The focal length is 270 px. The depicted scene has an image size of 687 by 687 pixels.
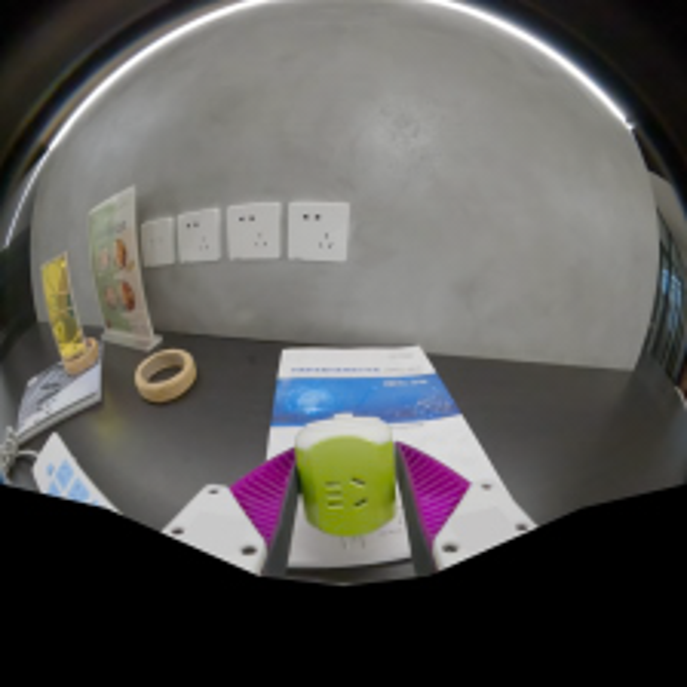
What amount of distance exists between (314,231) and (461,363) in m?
0.314

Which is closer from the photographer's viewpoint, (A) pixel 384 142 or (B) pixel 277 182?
(A) pixel 384 142

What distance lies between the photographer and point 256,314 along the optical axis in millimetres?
434

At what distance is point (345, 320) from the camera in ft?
1.400

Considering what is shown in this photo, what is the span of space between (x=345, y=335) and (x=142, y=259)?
0.423m

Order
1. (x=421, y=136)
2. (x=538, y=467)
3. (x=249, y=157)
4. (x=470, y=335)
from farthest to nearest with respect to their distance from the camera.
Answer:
1. (x=470, y=335)
2. (x=249, y=157)
3. (x=421, y=136)
4. (x=538, y=467)

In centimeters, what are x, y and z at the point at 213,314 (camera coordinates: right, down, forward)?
(-23.4, -5.1, 44.0)

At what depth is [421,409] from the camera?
0.292 metres

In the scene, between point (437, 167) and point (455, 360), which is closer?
point (437, 167)

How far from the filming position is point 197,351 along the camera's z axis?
1.361 ft

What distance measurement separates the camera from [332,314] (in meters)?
0.423

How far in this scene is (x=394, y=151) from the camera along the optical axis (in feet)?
0.979

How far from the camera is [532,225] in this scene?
320mm

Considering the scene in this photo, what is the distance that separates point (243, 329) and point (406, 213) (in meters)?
0.327

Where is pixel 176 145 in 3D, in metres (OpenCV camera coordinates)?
(-0.291, -0.342, 0.289)

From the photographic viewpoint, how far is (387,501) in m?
0.125

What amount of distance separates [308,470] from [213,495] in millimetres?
49

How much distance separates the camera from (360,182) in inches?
12.80

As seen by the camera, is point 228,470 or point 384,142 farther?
point 384,142

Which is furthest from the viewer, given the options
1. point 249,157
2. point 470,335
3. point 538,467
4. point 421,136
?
point 470,335

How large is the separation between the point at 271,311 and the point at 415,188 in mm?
294

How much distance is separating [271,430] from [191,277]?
1.049 feet

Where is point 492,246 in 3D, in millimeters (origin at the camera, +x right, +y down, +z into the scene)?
(228, -148, 348)
